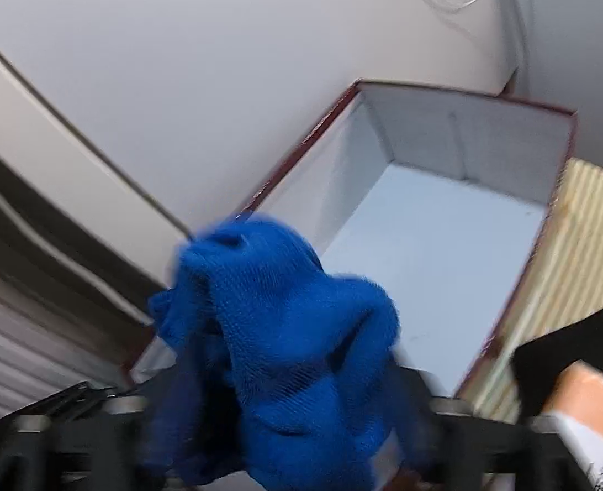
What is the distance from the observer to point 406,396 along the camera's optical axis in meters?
0.08

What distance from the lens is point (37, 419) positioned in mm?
60

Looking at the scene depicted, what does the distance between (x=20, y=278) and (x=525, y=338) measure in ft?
1.45

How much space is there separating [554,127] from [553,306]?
0.12 meters

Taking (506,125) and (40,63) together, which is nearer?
(40,63)

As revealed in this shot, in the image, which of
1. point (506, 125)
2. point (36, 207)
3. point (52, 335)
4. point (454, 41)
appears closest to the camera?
point (36, 207)

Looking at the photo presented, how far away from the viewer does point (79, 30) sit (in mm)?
132

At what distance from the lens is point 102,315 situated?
1.099 feet

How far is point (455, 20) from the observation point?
0.32 metres

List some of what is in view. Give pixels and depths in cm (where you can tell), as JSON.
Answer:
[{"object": "box", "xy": [451, 220], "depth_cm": 26.6}, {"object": "towel", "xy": [285, 354]}, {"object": "orange packet", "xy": [601, 426]}]

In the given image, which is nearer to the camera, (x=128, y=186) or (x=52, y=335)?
(x=128, y=186)

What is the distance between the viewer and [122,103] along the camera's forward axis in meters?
0.17

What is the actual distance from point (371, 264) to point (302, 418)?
0.19 meters

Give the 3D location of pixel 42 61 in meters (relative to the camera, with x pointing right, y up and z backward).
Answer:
(-0.140, 0.102, -0.126)

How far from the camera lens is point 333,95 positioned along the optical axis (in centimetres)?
26.4

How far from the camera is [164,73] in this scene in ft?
0.58

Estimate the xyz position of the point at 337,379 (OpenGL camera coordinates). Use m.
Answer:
(0.012, -0.044, -0.106)
